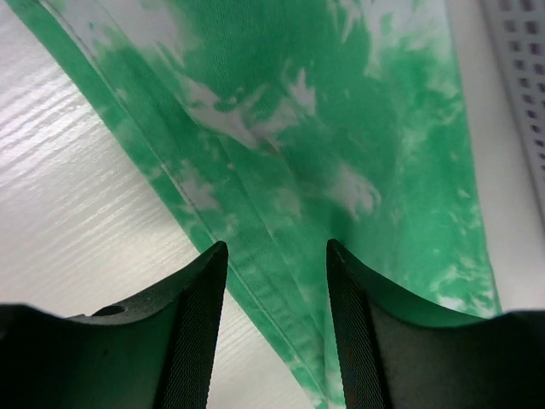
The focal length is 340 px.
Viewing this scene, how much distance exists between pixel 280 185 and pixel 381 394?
0.370 ft

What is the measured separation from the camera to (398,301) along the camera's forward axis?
0.266 ft

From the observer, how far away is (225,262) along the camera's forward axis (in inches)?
5.64

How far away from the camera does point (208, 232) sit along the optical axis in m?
0.168

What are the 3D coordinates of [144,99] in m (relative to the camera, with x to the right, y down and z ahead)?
(-0.055, -0.045, 0.139)

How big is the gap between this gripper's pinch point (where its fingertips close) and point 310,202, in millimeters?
40

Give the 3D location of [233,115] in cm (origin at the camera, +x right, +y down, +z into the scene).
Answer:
(-1.9, -4.1, 15.0)

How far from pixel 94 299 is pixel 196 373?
3.80 inches

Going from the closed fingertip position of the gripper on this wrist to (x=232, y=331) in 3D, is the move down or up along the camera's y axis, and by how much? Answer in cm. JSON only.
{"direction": "down", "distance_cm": 5.6}

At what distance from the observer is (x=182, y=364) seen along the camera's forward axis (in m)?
0.082

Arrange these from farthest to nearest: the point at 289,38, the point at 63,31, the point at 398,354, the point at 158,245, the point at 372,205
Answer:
the point at 372,205, the point at 158,245, the point at 289,38, the point at 63,31, the point at 398,354

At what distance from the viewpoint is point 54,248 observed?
149mm

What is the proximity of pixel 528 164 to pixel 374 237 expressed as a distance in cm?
11.8

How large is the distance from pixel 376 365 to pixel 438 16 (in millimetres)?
151

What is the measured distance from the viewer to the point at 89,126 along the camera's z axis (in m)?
0.137

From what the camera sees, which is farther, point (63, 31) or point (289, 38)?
point (289, 38)

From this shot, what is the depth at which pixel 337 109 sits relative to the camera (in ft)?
0.527

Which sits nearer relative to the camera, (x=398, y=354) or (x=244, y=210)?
(x=398, y=354)

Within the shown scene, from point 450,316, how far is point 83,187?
0.145m

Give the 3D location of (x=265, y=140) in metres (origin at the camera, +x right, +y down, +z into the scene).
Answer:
(-0.006, -0.031, 0.158)

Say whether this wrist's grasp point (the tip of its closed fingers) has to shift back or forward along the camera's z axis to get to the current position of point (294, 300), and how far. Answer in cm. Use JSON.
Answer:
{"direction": "forward", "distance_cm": 5.3}

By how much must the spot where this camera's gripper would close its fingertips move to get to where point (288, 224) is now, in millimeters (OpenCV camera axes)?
(8, -9, 30)

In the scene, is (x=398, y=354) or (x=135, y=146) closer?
(x=398, y=354)

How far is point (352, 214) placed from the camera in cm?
18.6

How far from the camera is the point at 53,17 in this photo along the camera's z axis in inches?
4.73

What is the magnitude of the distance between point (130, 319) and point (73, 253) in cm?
10.9

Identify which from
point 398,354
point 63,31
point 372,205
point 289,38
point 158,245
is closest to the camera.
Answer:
point 398,354
